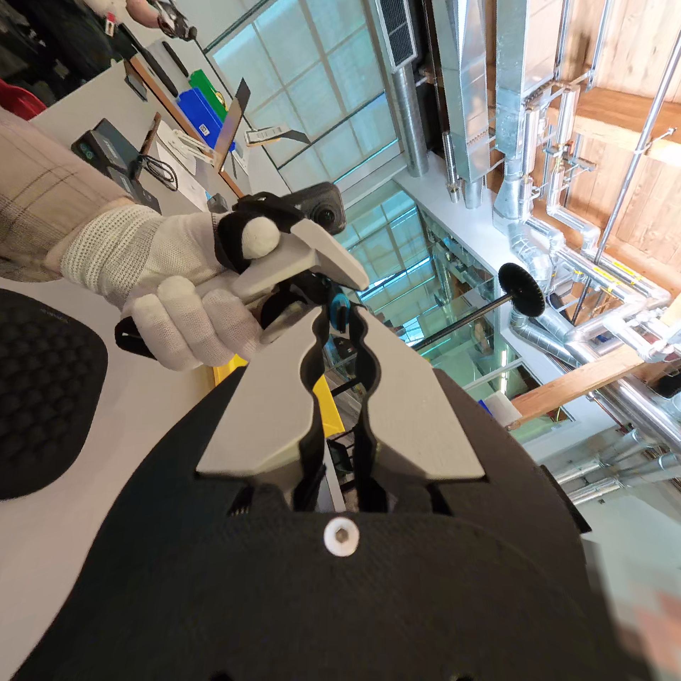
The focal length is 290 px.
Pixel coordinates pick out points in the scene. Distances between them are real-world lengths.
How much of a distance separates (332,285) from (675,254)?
377.5cm

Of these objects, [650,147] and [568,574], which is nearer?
[568,574]

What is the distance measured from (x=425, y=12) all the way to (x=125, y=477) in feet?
16.035

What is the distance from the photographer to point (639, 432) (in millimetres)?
2538

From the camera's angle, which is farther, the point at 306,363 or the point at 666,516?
the point at 666,516

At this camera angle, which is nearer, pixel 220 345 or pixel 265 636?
pixel 265 636

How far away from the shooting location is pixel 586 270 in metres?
2.613

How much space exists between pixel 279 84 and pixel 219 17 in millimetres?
870

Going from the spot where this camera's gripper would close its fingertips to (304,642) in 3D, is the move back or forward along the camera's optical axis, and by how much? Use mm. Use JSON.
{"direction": "back", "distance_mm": 114}

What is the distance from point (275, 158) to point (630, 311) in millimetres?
4908

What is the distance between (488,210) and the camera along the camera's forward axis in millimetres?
3756

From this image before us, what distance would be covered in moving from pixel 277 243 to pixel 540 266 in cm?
350.8

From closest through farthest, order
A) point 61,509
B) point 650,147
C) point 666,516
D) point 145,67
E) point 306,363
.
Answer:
point 306,363 < point 61,509 < point 145,67 < point 650,147 < point 666,516

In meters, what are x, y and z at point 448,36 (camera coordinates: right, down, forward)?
(0.947, -2.654, 2.496)

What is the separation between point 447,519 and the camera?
52 mm

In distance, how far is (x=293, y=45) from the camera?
3.739 m

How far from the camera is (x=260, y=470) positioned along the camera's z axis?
0.064 metres

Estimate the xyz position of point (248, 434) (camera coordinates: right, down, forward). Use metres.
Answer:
(-0.023, 0.024, 0.072)

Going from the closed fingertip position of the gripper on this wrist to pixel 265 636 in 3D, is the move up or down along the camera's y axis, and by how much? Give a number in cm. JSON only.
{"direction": "down", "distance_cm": 5.6}

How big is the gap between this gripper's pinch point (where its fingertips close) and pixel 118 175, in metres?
0.684

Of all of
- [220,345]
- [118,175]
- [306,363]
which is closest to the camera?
[306,363]

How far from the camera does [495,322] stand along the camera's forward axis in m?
4.153

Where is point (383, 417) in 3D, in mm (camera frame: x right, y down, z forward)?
(12, 21, 77)

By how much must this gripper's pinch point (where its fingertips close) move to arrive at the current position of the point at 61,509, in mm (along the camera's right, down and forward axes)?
(-232, 155, 84)

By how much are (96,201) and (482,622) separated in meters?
0.277

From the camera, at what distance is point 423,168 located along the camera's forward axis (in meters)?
4.643

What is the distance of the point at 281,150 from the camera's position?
4561mm
